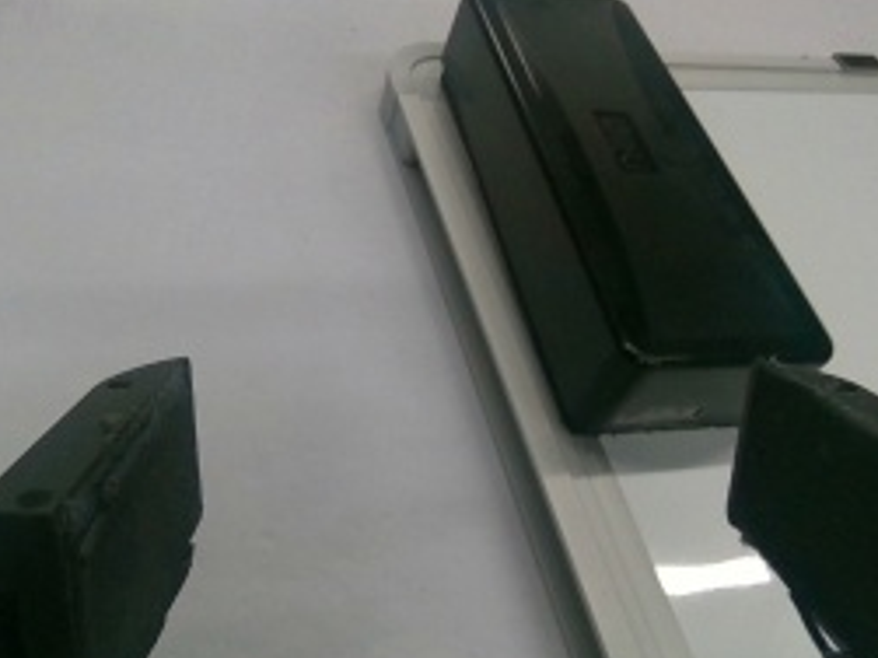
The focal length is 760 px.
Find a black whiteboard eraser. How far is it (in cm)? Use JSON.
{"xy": [659, 292], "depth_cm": 14.7}
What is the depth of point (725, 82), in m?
0.25
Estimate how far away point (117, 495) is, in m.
0.07
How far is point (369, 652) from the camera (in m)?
0.14
